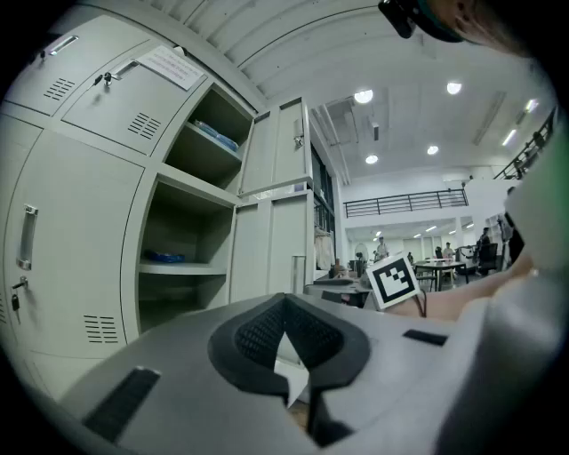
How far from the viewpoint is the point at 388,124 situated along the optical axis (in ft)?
10.144

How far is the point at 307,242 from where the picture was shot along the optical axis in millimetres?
292

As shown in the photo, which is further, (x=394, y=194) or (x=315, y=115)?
(x=394, y=194)

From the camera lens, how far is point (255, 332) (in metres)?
0.069

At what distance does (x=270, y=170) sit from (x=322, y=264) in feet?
7.607

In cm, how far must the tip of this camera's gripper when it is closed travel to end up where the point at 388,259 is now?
15.7

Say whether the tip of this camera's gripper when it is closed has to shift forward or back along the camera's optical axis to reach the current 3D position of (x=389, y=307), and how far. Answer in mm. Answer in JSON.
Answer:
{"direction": "forward", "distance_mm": 56}

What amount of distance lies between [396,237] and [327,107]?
5.909 m

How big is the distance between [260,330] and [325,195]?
496.5 cm

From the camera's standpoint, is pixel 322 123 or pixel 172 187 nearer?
pixel 172 187

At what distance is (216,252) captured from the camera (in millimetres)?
521

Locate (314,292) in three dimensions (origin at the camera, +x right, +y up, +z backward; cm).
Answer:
(5.6, -11.8, -22.9)

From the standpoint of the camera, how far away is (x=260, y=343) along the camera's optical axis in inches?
2.81

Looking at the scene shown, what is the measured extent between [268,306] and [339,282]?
22.5 centimetres

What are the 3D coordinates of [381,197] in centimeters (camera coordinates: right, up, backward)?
(433.1, 135.7, -510.6)

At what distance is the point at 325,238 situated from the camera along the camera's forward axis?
8.251 feet

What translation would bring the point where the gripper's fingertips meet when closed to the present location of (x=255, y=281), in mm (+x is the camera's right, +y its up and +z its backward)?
(-82, -86, -227)

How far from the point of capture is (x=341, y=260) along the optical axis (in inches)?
183.95

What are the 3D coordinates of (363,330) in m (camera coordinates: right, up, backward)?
(0.040, -0.051, -0.052)

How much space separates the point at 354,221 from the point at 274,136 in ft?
20.161

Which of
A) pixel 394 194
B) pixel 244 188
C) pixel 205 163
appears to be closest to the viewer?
pixel 244 188

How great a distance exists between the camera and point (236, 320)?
0.065 metres

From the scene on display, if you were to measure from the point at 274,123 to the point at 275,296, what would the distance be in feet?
1.906

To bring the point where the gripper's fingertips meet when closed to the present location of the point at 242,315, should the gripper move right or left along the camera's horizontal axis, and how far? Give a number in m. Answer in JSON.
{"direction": "left", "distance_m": 0.032}

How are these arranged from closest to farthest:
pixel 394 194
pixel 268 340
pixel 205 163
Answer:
pixel 268 340
pixel 205 163
pixel 394 194

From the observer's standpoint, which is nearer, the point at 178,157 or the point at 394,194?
the point at 178,157

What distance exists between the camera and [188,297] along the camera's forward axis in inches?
23.01
